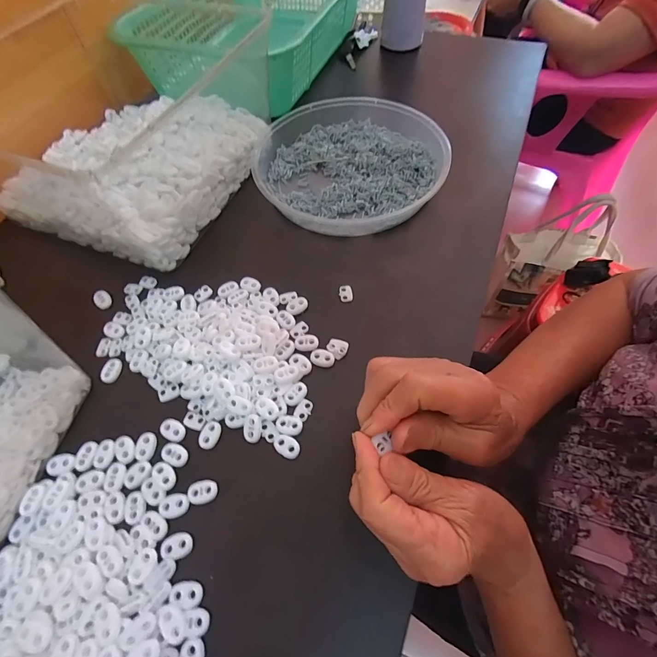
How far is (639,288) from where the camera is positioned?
0.975 feet

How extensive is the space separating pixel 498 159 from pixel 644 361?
13.08 inches

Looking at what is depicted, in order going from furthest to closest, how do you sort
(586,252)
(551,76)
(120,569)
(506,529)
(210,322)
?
(586,252)
(551,76)
(210,322)
(120,569)
(506,529)

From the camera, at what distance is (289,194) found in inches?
17.67

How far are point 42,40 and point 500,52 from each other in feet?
2.317

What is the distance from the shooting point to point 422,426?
0.726ft

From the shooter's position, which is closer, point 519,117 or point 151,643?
point 151,643

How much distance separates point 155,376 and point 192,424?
6.4 cm

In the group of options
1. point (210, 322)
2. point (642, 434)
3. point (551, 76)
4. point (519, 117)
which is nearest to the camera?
point (642, 434)

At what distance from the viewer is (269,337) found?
1.086 ft

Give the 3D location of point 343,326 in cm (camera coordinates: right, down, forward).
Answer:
(1.5, -0.2, 35.3)

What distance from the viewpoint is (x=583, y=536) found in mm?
237

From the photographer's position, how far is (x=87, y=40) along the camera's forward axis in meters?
0.508

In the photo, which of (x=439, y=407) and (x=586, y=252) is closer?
(x=439, y=407)

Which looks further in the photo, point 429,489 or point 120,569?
point 120,569

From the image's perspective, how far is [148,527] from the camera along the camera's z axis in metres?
0.270

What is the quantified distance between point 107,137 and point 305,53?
302 mm

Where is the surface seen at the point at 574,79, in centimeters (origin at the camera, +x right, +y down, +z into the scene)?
(53.4, -54.0, 77.8)

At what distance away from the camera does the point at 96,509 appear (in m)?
0.278

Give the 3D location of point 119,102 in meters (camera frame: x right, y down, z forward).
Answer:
(-0.345, -0.372, 0.592)

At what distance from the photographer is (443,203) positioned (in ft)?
1.353

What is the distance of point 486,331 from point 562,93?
0.653m

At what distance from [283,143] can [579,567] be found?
0.533 meters
